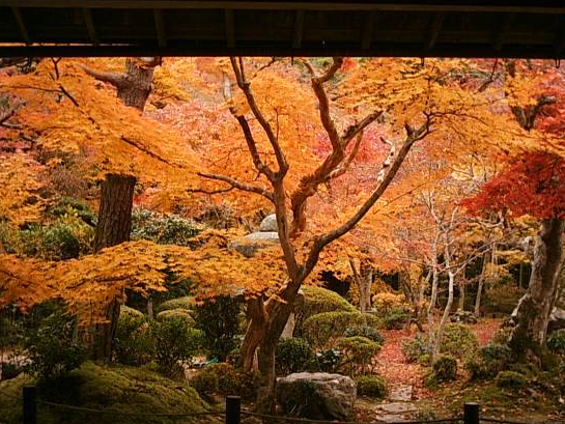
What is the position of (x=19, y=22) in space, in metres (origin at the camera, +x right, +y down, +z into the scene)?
(-1.49, -1.07, 3.13)

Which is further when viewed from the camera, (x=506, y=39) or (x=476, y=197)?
(x=476, y=197)

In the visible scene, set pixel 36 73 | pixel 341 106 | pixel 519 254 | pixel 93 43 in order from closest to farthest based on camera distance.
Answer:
pixel 93 43, pixel 36 73, pixel 341 106, pixel 519 254

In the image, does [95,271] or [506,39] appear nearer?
[506,39]

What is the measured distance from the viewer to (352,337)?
448 inches

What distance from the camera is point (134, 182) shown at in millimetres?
7913

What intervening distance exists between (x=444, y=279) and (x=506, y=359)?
8.00 meters

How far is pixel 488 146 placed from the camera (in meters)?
7.33

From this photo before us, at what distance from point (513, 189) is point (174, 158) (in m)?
5.24

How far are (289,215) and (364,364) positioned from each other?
3.87 m

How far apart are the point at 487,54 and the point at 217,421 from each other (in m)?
5.96

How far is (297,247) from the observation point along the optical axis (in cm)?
803

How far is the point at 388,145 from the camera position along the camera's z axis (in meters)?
11.3

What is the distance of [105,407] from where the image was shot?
6129mm

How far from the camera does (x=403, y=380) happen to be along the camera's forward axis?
11.3 m

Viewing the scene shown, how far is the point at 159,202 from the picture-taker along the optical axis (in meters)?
7.90

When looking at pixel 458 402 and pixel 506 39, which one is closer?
pixel 506 39

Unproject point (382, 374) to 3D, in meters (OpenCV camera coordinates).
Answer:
(2.12, 3.46, 11.73)

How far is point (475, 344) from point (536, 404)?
4.04 m

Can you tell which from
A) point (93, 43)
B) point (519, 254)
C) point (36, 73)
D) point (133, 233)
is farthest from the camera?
point (519, 254)

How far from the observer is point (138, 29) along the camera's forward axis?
11.3ft

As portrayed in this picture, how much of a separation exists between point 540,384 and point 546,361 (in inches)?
25.6

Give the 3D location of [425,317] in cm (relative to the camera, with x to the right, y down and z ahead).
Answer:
(417, 309, 1614)
